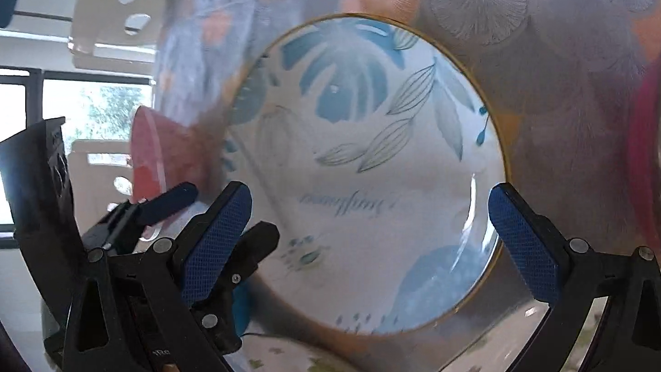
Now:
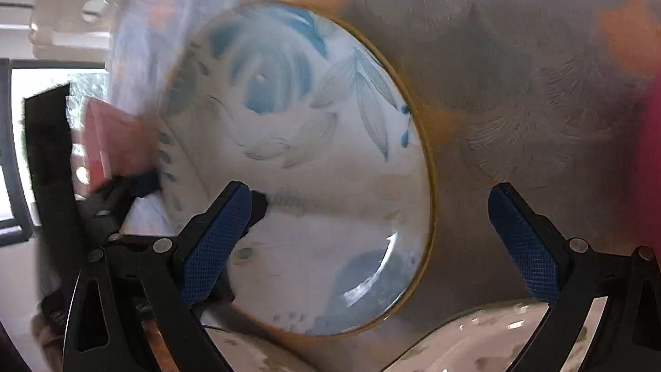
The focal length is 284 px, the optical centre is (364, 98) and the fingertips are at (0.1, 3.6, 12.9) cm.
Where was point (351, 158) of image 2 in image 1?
[425, 159]
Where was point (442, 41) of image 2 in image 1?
[504, 50]
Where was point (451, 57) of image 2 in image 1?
[513, 64]
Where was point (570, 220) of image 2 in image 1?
[618, 211]
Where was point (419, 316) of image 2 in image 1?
[485, 308]
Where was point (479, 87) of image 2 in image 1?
[538, 91]
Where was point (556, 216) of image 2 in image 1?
[606, 208]
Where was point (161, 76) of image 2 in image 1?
[219, 87]
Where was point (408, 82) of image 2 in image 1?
[480, 87]
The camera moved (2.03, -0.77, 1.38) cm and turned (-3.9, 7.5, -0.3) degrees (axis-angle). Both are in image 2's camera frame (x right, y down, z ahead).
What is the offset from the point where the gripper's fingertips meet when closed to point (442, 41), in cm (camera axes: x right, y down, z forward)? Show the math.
In image 1: (504, 50)
Lens distortion: too large to triangulate
Depth by eye: about 13.6 cm
Right of the camera: about 3.9 cm
Down from the camera: about -2.9 cm
From the fingertips = (right, down, depth) - fingertips = (3.9, -2.9, 13.6) - (0.1, 3.6, 12.9) = (3.8, -6.5, 0.7) cm
Is that point where the fingertips would close? no
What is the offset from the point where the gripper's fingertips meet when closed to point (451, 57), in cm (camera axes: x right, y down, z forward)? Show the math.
In image 1: (513, 64)
Lens distortion: too large to triangulate
Depth by eye: about 13.5 cm
Right of the camera: about 4.3 cm
Down from the camera: about -2.1 cm
From the fingertips = (right, down, depth) - fingertips = (4.3, -2.1, 13.5) - (0.1, 3.6, 12.9) = (4.2, -5.7, 0.6) cm
Is that point where the fingertips would close? no
